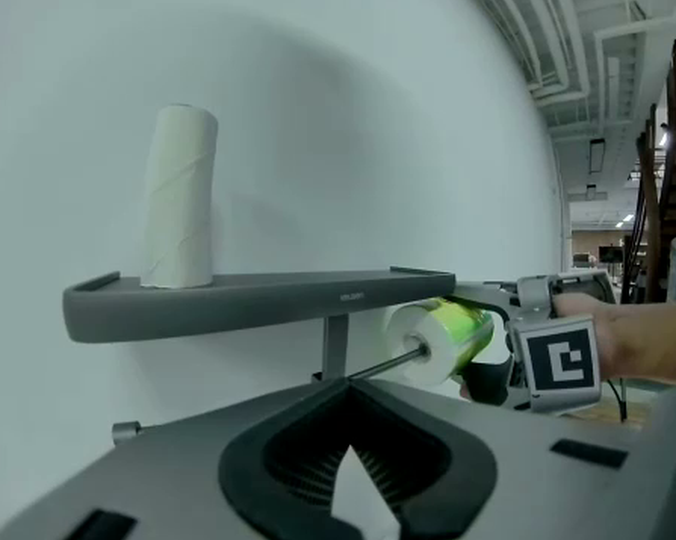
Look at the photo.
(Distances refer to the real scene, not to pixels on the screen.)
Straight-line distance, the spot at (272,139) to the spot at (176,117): 4 inches.
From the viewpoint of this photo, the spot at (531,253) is 30 inches away.
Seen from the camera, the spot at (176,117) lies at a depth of 4 inches.
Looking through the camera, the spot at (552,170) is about 49 inches away.
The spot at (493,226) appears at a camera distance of 19 inches.
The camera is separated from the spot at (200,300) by 4 inches.
